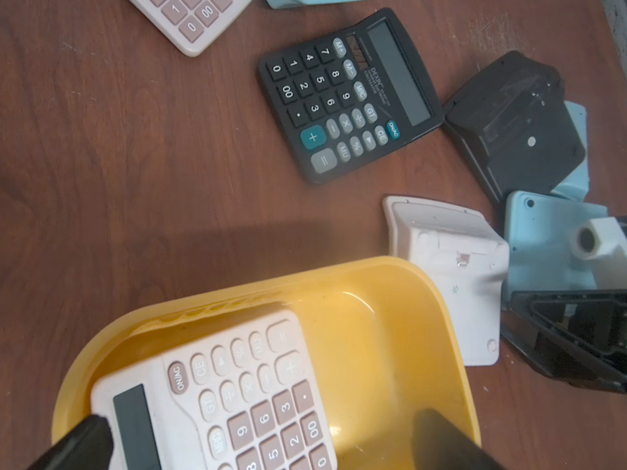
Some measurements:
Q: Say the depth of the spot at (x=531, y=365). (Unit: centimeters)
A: About 35.9 cm.
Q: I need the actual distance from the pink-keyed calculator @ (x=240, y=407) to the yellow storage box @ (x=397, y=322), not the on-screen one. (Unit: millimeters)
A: I'd say 138 mm.
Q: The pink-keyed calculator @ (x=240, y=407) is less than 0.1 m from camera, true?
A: no
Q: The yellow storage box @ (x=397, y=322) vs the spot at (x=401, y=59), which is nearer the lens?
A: It's the yellow storage box @ (x=397, y=322).
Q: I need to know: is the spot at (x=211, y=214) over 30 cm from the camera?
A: no
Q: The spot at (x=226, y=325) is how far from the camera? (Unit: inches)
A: Maybe 7.8 in.
